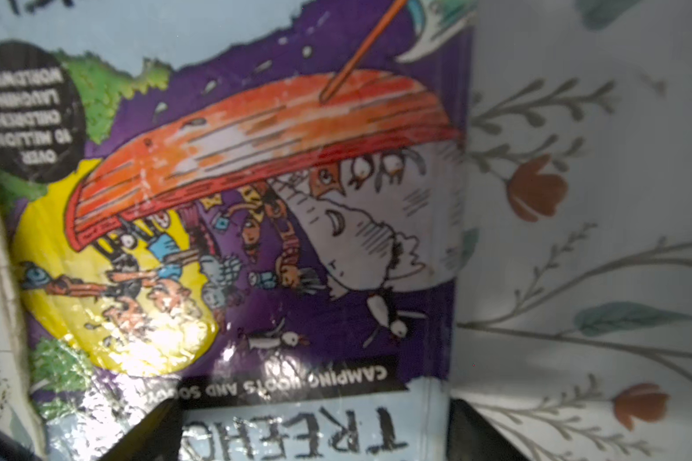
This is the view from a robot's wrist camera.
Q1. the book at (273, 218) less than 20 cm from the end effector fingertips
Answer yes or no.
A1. Yes

